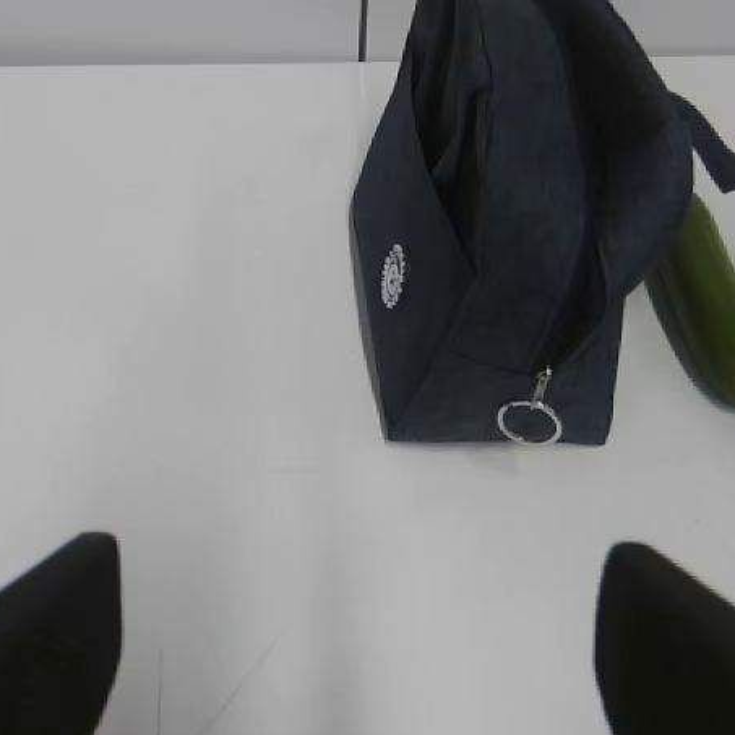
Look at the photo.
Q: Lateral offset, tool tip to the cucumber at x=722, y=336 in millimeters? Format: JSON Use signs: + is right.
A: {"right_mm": 162}
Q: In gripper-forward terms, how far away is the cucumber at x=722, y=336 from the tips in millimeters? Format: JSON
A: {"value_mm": 236}
